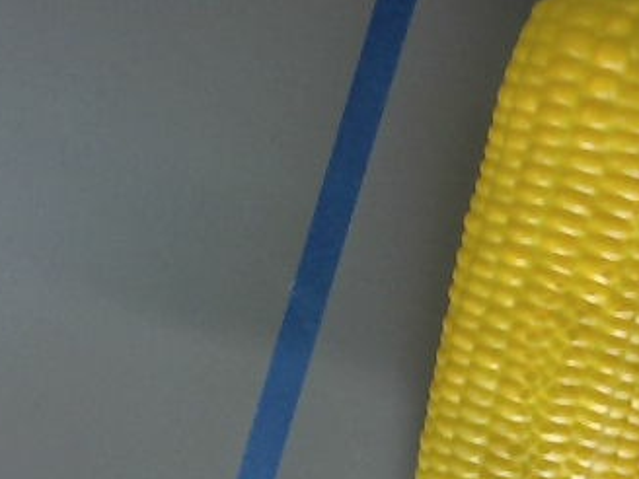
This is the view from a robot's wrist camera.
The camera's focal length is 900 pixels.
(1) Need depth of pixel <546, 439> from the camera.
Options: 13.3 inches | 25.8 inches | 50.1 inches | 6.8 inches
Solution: 6.8 inches
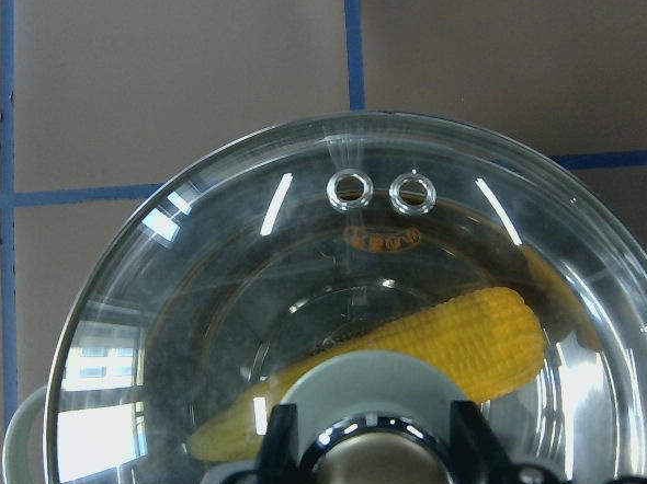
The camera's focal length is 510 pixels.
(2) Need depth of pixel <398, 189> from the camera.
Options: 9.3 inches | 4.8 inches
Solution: 9.3 inches
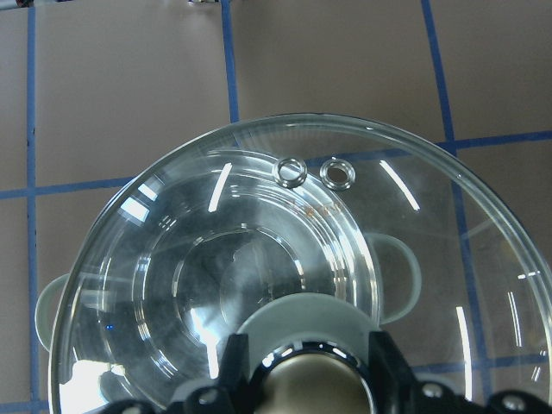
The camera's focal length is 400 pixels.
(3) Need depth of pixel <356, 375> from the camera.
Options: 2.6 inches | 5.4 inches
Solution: 5.4 inches
